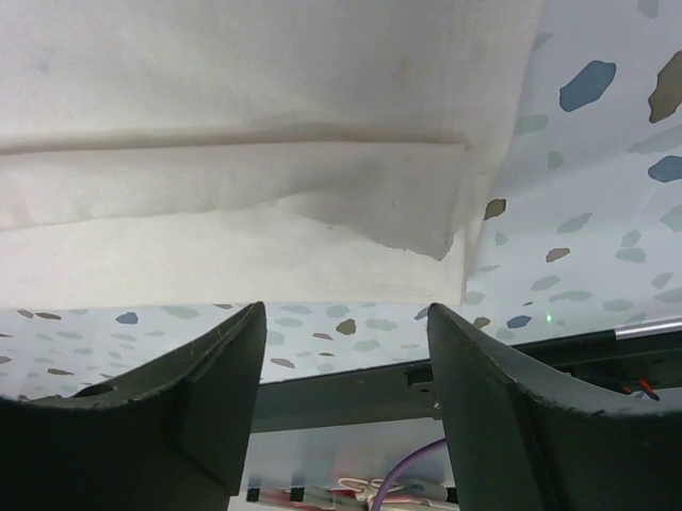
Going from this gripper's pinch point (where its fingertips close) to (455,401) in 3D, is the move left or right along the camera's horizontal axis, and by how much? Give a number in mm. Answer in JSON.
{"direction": "right", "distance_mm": 29}

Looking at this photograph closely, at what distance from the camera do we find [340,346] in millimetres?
268

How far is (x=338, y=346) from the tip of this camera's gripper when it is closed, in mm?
124

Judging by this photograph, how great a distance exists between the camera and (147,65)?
11.4cm

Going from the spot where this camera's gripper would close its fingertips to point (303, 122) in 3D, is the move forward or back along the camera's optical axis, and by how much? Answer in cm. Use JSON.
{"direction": "back", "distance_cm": 2.1}

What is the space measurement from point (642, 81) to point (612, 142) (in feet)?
0.068

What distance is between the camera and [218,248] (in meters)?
0.183

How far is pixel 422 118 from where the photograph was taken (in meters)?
0.126

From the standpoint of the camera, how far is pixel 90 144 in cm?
13.7

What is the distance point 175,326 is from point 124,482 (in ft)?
0.676

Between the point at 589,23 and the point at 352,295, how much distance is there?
142mm

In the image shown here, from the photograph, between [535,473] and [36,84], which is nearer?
[535,473]

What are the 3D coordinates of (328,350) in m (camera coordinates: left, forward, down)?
(0.014, 0.275, 0.058)

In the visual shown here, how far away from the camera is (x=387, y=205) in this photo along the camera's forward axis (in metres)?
0.149

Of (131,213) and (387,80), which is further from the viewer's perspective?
(131,213)

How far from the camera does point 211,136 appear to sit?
134 millimetres

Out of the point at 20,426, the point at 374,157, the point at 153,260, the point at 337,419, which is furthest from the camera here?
the point at 337,419

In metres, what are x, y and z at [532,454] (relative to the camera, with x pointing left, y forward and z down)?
(-0.028, 0.065, 0.030)

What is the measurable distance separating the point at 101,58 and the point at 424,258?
131mm

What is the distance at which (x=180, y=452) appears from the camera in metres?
0.074

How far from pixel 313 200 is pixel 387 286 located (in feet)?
0.222

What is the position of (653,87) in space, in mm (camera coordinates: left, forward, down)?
(-85, 115, -49)

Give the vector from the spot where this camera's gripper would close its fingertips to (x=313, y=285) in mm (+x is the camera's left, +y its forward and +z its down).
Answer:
(16, 52, -7)

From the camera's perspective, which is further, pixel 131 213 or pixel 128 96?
pixel 131 213

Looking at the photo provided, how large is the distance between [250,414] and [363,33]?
0.364ft

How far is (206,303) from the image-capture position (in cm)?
22.8

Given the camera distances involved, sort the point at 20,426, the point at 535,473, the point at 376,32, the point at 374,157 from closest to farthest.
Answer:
1. the point at 20,426
2. the point at 535,473
3. the point at 376,32
4. the point at 374,157
